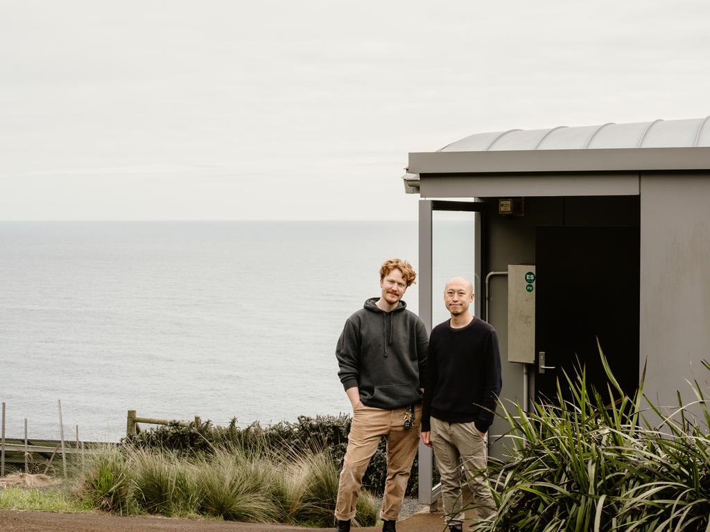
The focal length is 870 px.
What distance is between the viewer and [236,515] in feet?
24.5

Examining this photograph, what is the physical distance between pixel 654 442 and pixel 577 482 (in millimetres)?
518

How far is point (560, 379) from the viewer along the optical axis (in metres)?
7.50

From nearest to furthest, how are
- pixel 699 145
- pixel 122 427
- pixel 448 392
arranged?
pixel 448 392, pixel 699 145, pixel 122 427

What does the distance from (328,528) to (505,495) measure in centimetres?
267

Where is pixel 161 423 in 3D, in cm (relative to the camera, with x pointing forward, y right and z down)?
(1250, -278, 227)

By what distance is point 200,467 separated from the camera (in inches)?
327

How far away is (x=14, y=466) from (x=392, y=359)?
19.0m

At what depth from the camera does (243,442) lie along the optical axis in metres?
10.4

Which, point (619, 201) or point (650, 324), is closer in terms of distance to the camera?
point (650, 324)

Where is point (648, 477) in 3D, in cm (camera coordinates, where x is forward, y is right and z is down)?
(401, 136, 98)

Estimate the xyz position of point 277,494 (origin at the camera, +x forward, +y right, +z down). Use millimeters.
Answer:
(7719, -687, 2030)

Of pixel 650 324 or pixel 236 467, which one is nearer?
pixel 650 324

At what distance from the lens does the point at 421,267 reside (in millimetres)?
6668

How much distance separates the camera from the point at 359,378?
18.2 feet

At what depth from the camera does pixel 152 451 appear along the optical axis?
33.5 ft

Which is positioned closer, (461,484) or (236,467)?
(461,484)

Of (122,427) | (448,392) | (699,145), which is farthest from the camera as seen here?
(122,427)

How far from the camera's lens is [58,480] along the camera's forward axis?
11.7 metres

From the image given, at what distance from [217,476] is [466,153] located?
3.65 meters

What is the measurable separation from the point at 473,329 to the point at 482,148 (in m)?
2.28

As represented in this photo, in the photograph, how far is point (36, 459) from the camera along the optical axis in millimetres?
21516

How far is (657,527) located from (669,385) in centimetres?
241
